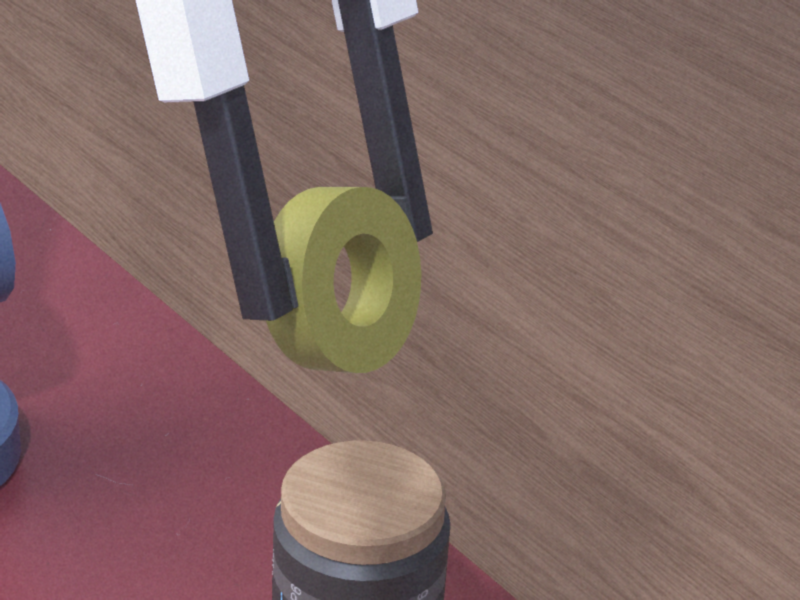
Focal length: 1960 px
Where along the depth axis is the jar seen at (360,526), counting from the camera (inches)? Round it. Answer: 35 inches
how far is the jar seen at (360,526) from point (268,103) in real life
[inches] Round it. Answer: 79 inches
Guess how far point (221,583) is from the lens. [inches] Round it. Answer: 42 inches
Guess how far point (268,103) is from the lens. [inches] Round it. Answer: 113 inches
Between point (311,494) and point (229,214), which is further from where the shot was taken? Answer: Point (311,494)
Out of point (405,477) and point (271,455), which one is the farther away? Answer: Point (271,455)
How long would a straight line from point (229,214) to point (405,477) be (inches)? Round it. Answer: 13 inches
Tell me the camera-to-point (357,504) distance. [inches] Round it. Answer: 36 inches
